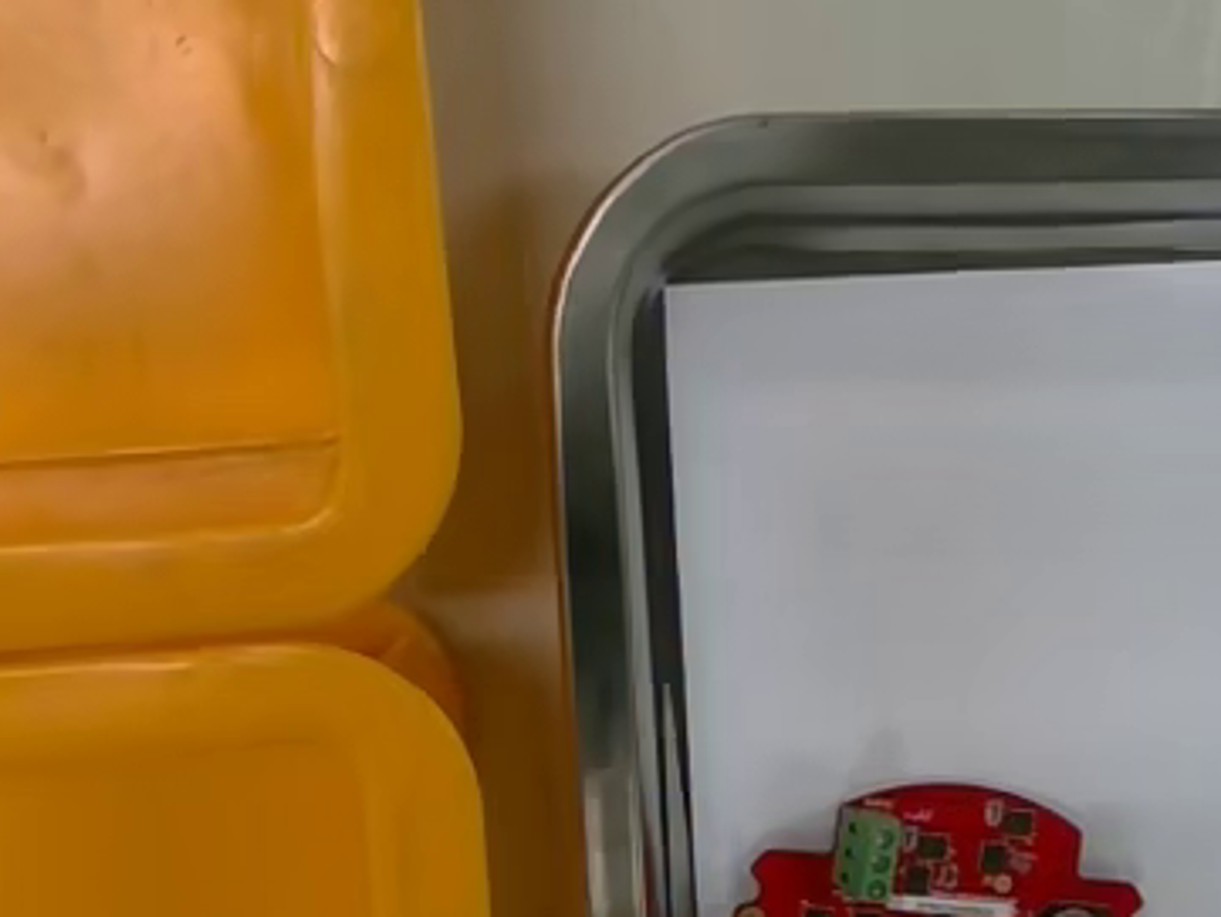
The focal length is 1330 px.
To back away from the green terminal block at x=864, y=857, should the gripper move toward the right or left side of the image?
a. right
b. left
b
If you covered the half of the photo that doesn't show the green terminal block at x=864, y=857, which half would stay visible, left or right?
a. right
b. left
a
